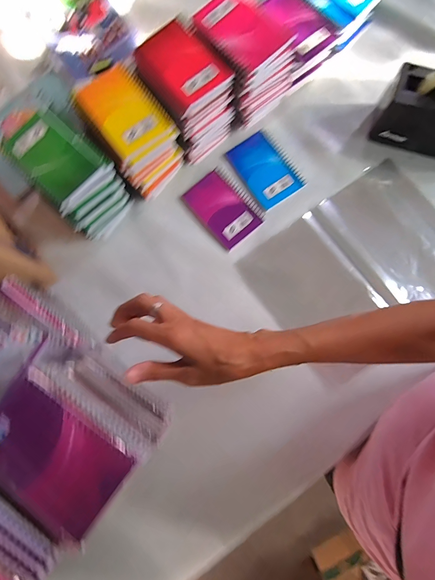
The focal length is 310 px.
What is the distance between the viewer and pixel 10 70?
0.62 meters

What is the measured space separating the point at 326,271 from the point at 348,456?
0.29 m

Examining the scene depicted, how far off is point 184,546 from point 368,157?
27.40 inches

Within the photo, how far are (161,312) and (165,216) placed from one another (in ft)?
0.93

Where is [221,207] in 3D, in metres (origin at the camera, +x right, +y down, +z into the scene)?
(0.007, -0.142, 0.542)

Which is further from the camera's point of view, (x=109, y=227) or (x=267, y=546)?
(x=267, y=546)

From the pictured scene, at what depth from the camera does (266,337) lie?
29.5 centimetres

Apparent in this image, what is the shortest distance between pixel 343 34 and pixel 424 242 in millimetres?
386

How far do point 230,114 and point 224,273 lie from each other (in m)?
0.26

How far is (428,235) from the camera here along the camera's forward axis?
1.738 ft

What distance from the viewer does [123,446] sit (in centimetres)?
27.5

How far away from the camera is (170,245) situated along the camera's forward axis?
536mm

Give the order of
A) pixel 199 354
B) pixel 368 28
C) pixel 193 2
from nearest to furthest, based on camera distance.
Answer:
pixel 199 354, pixel 368 28, pixel 193 2

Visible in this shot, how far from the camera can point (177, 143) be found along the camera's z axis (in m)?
0.50

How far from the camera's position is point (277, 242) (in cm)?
53.1

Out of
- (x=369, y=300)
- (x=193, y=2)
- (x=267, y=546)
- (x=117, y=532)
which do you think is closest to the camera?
(x=117, y=532)

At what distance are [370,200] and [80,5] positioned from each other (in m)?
0.68

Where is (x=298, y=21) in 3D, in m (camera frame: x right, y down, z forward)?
(0.141, -0.470, 0.551)

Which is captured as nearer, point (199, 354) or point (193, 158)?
point (199, 354)

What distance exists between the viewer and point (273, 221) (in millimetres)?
535

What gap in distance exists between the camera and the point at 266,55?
0.46 metres

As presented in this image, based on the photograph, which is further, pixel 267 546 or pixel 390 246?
pixel 267 546

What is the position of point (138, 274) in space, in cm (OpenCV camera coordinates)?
(-13.3, -2.6, 52.5)
